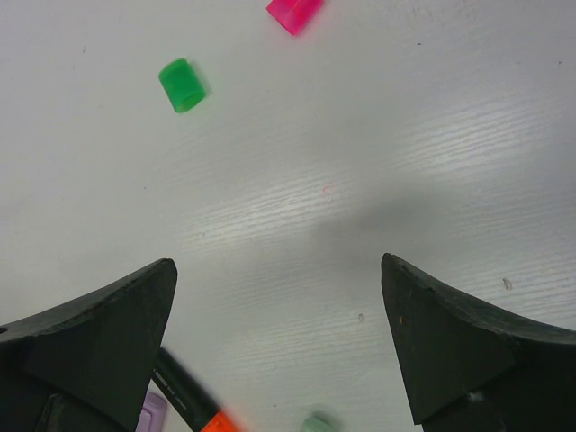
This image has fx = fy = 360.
What's the along-axis gap between the gripper tips and the pink cap seen at [292, 13]?

165 millimeters

How far am I from the green cap seen at [184, 90], measured at the fingertips?

171 millimeters

What's the lateral misalignment of the pink cap seen at [292, 13] relative to the jaws?

right 8 millimeters

